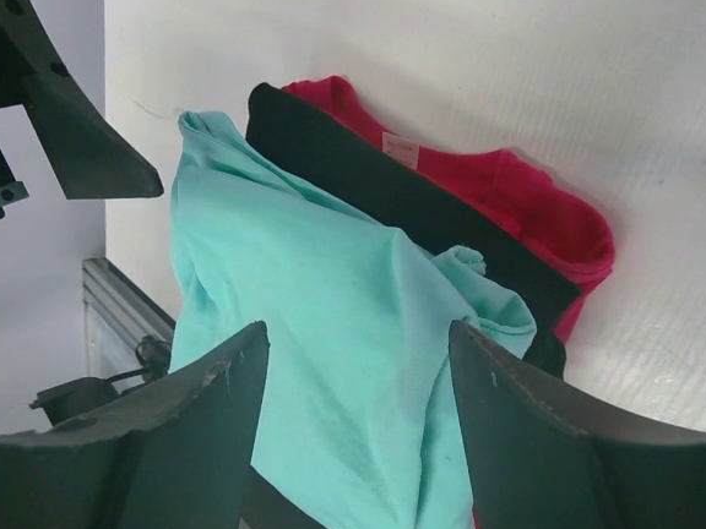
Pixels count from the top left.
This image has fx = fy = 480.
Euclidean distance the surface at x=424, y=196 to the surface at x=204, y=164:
121 millimetres.
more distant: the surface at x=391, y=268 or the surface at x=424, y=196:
The surface at x=424, y=196.
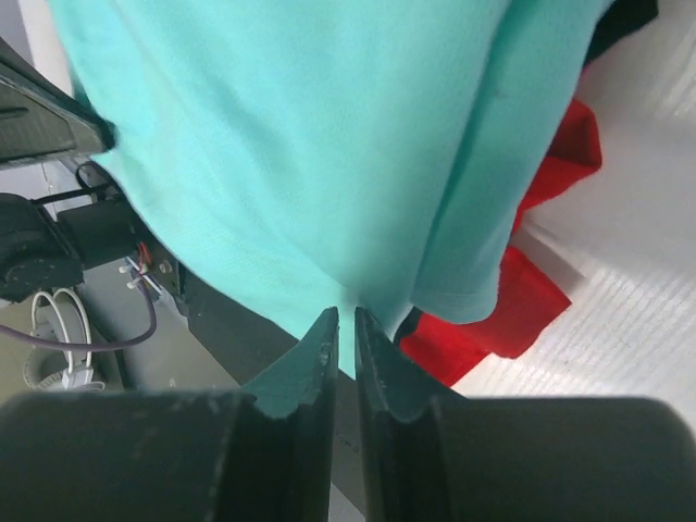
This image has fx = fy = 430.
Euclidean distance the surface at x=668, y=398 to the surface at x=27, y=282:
460 millimetres.
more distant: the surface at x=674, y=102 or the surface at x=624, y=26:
The surface at x=674, y=102.
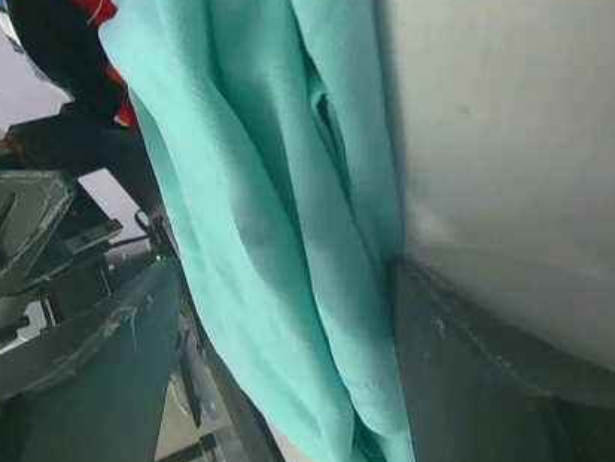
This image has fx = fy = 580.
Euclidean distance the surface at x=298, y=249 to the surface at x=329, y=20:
60 millimetres.
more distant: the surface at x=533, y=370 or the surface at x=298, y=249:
The surface at x=298, y=249.
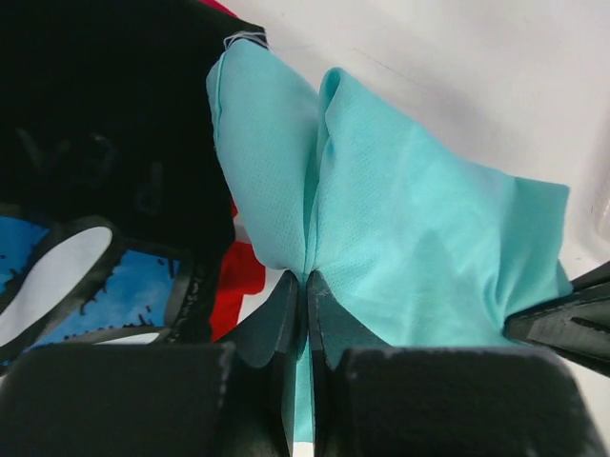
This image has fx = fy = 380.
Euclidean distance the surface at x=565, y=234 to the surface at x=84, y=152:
532 millimetres.
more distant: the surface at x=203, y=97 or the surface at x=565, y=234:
The surface at x=565, y=234.
